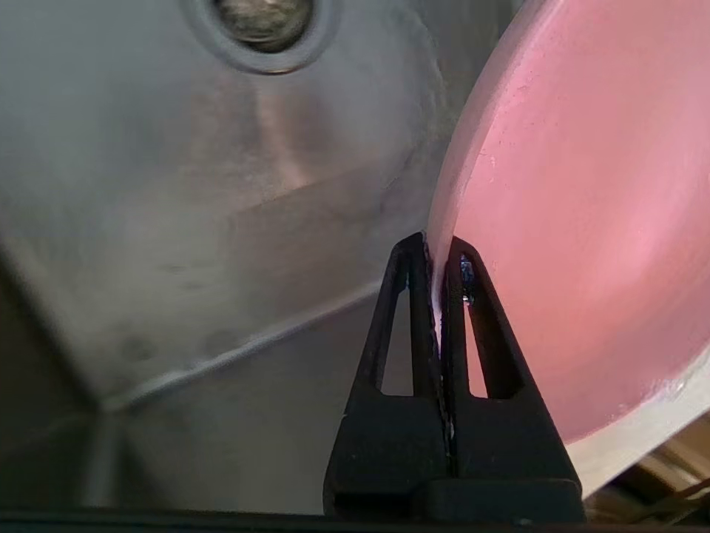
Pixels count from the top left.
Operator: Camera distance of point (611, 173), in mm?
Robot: 167 millimeters.
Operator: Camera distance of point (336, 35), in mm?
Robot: 413 millimeters.
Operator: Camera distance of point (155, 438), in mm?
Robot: 375 millimeters.
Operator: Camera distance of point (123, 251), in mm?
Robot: 389 millimeters.
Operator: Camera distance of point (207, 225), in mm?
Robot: 410 millimeters.
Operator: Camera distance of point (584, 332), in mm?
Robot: 193 millimeters.
